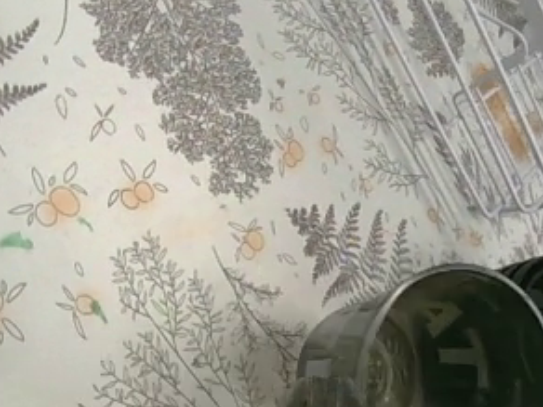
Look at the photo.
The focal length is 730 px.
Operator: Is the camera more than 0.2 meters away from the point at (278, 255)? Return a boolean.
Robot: true
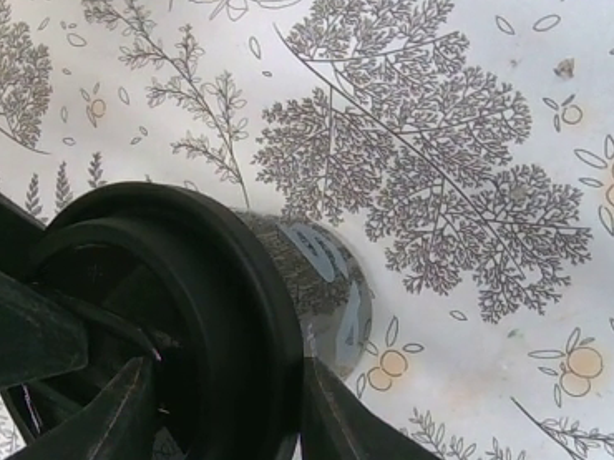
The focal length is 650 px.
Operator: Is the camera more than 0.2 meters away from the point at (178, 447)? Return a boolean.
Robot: false
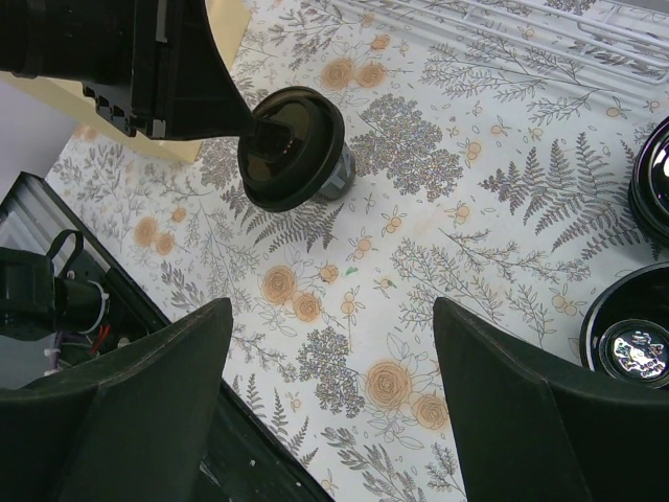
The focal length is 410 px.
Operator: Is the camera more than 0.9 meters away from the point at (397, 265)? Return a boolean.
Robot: false
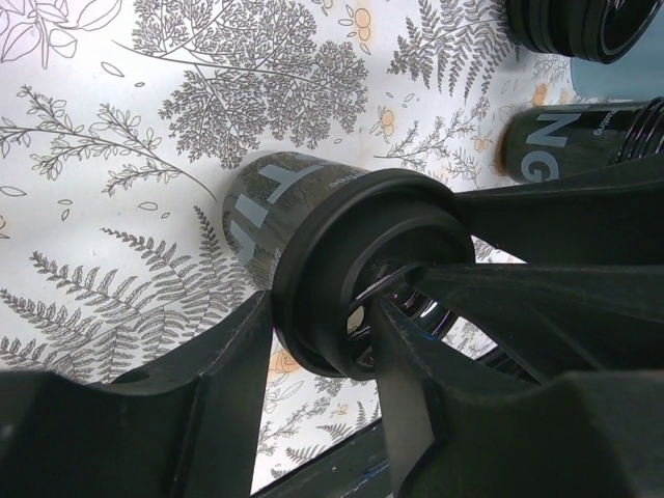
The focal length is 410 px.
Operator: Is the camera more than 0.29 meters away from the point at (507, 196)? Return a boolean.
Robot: false
